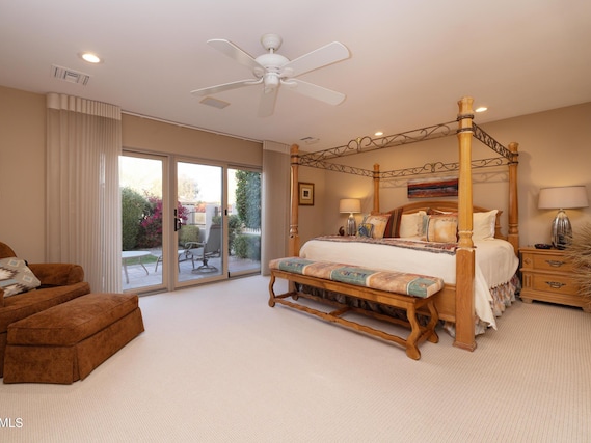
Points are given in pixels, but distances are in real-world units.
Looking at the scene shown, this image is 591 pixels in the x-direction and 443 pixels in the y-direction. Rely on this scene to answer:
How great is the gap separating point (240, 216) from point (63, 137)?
2.66m

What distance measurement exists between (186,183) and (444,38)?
3.53m

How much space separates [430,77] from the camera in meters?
2.74

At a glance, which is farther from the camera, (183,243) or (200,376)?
(183,243)

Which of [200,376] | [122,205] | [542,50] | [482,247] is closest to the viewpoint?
[200,376]

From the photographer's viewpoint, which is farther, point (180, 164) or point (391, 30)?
point (180, 164)

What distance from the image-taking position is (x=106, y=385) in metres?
1.81

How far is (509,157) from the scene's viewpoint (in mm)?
3824

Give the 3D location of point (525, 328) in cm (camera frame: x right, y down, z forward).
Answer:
(220, 103, 287)

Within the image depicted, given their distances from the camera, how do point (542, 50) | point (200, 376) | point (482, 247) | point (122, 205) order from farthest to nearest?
point (122, 205) → point (482, 247) → point (542, 50) → point (200, 376)

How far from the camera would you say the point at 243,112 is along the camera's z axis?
366 centimetres

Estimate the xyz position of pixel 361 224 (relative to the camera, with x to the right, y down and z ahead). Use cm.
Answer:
(103, 5, 454)

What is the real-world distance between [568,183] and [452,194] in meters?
1.26

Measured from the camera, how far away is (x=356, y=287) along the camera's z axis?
265cm

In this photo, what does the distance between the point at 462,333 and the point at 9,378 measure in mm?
3315

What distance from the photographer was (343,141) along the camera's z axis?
16.9 ft

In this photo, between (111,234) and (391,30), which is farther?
(111,234)

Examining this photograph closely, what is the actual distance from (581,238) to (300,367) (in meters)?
3.42

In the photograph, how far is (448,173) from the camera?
4579 mm

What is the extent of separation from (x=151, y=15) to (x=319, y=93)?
1.26m

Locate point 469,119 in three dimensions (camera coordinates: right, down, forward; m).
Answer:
(1.46, -0.86, 2.48)

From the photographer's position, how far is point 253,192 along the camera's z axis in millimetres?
5189

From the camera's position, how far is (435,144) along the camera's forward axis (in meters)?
4.71
